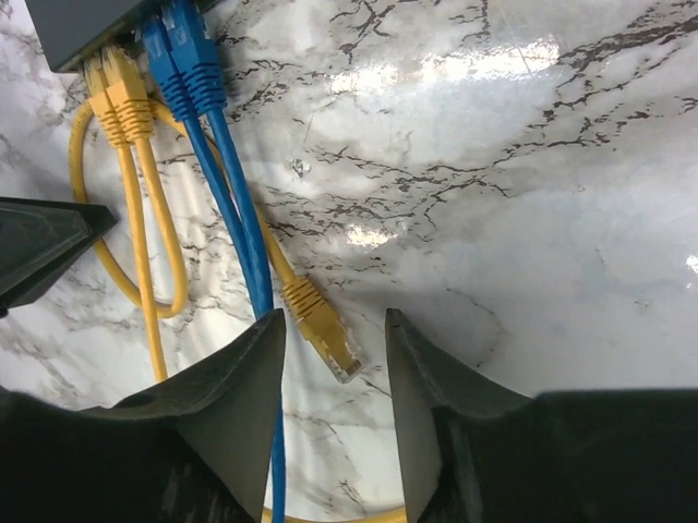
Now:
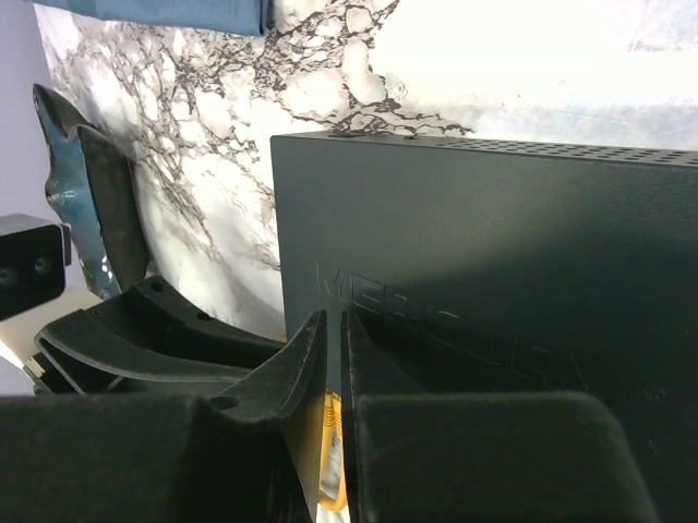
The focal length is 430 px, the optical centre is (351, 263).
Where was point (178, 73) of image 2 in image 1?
out of view
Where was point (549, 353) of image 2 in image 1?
out of view
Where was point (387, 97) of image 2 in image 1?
out of view
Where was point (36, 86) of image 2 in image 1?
out of view
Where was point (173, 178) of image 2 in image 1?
out of view
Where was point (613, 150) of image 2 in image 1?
out of view
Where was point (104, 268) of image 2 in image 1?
out of view
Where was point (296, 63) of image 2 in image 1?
out of view
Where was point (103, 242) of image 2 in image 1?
out of view
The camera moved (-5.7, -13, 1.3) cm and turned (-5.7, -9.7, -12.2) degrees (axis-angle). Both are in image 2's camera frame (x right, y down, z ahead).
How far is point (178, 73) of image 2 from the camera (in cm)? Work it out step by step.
In image 1: out of view, so can't triangulate
Depth by eye ≈ 25.1 cm
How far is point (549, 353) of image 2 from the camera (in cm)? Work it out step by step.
In image 1: out of view, so can't triangulate
Depth by eye ≈ 9.8 cm
